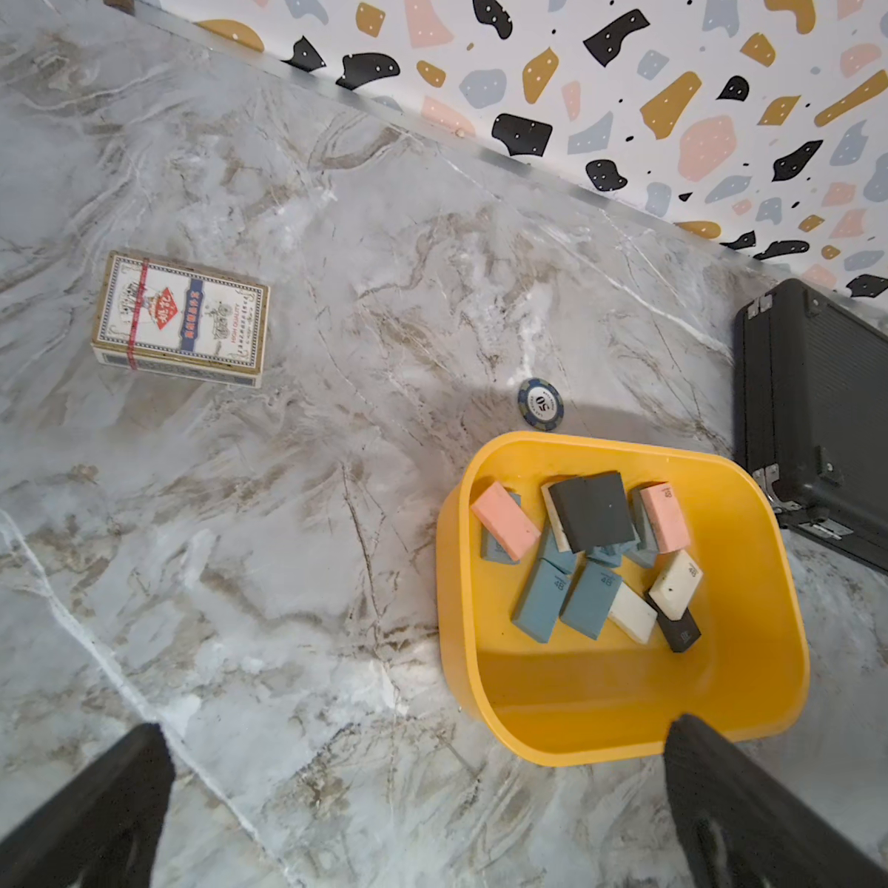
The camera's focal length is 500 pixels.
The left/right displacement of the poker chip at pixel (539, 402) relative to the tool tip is 93 mm right.
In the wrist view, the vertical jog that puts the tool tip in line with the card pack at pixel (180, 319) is 27 mm up.
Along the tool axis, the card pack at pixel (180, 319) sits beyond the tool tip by 227 mm.
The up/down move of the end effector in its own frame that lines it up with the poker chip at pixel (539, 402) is 47 mm down.
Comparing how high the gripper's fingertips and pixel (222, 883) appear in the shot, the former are higher.
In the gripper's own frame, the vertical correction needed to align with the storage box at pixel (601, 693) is 188 mm down.
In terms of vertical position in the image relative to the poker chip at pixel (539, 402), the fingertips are further down.
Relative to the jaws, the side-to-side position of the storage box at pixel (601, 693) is 120 mm right.
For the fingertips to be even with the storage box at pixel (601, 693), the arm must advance 167 mm.
